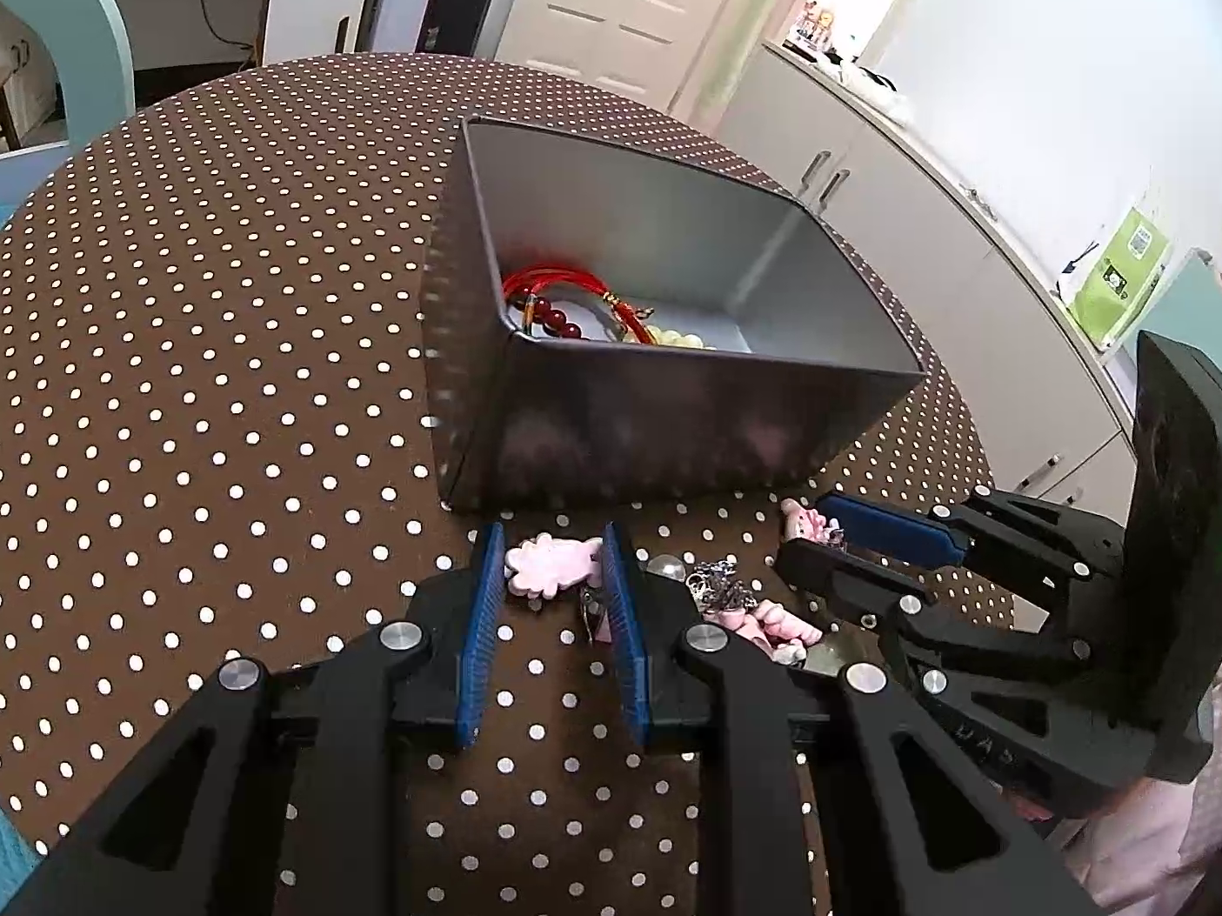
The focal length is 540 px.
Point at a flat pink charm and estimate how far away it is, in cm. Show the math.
Location: (548, 564)
Opposite edges: (553, 538), (553, 598)
Size in pixels = 598 - 538 = 60 px
Physical size ≈ 1.5 cm
Depth = focal length * physical size / size in pixels = 540 * 1.5 / 60 = 13.5 cm
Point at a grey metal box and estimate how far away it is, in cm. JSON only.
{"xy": [691, 399], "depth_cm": 11.5}
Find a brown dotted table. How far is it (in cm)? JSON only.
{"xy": [204, 364], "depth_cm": 13.6}
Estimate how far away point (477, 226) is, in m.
0.107
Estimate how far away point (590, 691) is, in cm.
11.9
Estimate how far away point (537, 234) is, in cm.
18.1
